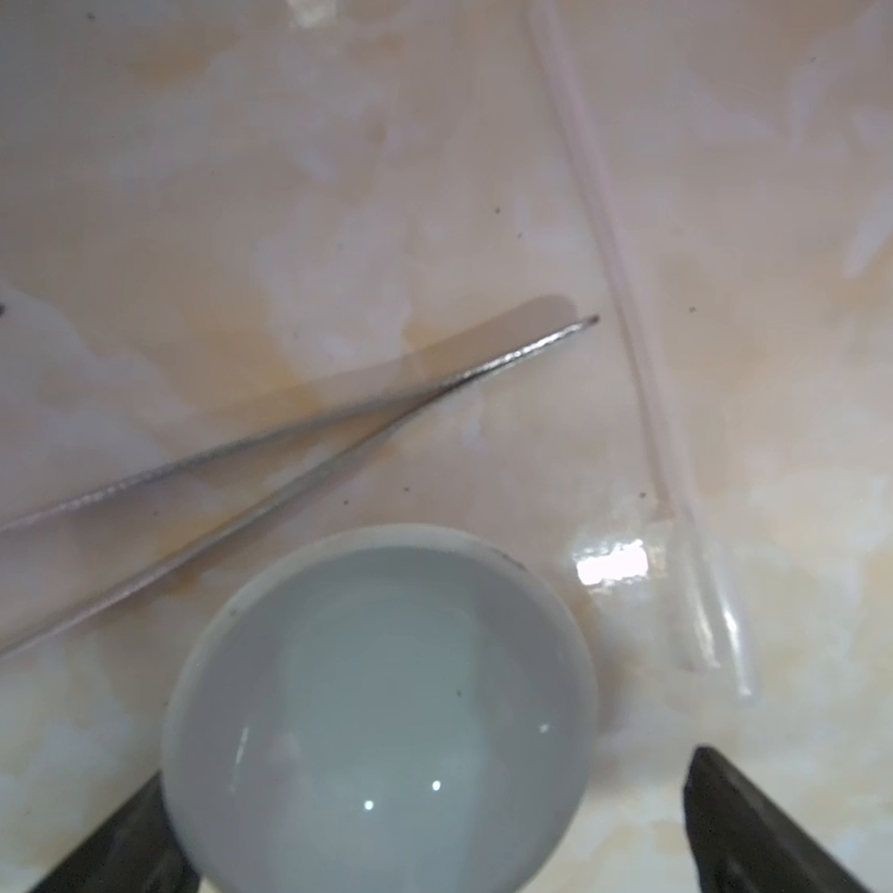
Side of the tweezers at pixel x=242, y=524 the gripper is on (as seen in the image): right
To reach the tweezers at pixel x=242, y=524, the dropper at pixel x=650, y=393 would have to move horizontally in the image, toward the left.
